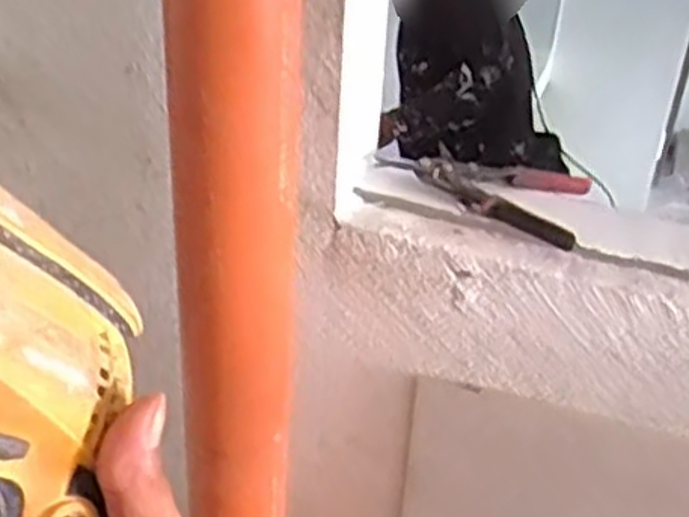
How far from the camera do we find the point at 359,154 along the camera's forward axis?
104.6cm

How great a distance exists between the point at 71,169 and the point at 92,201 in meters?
0.041

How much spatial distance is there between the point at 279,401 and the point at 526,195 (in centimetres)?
34.9

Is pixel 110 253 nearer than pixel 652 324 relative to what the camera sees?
No

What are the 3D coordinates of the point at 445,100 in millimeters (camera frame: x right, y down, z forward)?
(193, -300, 1790)

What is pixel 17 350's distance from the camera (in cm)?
29.1

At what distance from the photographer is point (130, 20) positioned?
0.945 m

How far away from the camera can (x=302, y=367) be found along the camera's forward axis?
109.7 centimetres

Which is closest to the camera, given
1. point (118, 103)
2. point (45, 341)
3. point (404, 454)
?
point (45, 341)

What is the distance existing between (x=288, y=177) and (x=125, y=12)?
25.2 cm

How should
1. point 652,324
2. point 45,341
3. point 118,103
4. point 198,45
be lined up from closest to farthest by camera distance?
point 45,341
point 198,45
point 652,324
point 118,103

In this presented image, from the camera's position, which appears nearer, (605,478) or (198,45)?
(198,45)

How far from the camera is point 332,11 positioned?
0.863 m

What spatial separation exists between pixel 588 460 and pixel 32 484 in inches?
32.29

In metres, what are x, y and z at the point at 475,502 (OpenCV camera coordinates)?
(0.156, 0.292, 1.108)

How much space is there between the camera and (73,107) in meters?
1.030

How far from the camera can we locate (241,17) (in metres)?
0.739

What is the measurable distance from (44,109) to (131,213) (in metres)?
0.140

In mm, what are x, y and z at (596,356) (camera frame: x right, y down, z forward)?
(260, 101, 950)

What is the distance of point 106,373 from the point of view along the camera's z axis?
0.319 m

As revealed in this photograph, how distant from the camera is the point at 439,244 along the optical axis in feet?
3.144

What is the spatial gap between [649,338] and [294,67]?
44.0 centimetres

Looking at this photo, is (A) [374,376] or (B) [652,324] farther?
(A) [374,376]
